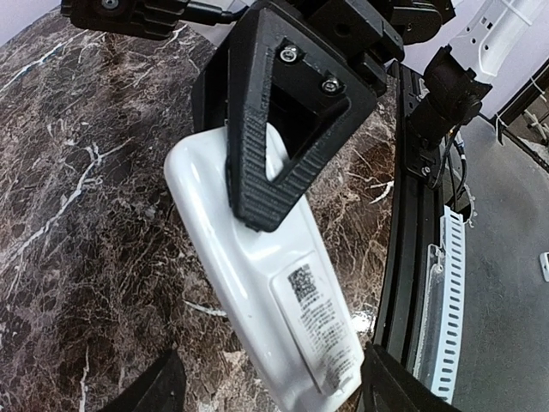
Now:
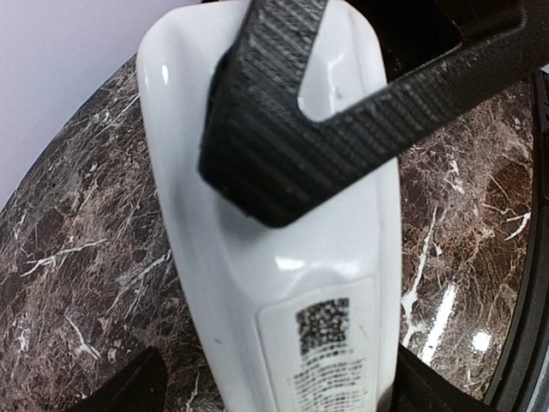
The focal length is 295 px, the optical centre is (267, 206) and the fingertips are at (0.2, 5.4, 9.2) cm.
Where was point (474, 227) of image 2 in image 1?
[340, 191]
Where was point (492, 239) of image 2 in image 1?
[358, 202]
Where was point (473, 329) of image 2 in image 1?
[349, 280]
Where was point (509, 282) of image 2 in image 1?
[378, 239]
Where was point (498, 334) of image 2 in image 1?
[374, 284]
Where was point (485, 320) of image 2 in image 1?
[359, 272]
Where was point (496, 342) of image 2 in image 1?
[373, 291]
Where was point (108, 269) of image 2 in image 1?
out of view
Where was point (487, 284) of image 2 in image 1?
[357, 240]
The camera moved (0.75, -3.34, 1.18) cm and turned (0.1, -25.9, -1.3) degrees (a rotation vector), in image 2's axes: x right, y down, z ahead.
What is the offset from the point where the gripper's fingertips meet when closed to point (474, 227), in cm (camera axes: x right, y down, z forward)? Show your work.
In image 1: (340, 191)
Lens distortion: too large to triangulate
Depth by eye: about 24.6 cm
Right of the camera: about 21.0 cm
Down from the camera: about 2.0 cm
Offset = (right, down, depth) - fingertips = (21.0, 2.0, 24.6) - (0.2, 5.4, 9.2) = (20.8, -3.4, 15.4) cm
If I closed now, would that point be between the fingertips? no
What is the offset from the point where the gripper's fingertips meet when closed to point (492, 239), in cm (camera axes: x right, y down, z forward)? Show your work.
In image 1: (358, 202)
Lens distortion: too large to triangulate
Depth by eye: about 23.6 cm
Right of the camera: about 22.8 cm
Down from the camera: about 3.3 cm
Offset = (right, down, depth) - fingertips = (22.8, 3.3, 23.6) - (0.2, 5.4, 9.2) = (22.6, -2.1, 14.4) cm
If I closed now, would that point be between the fingertips? no
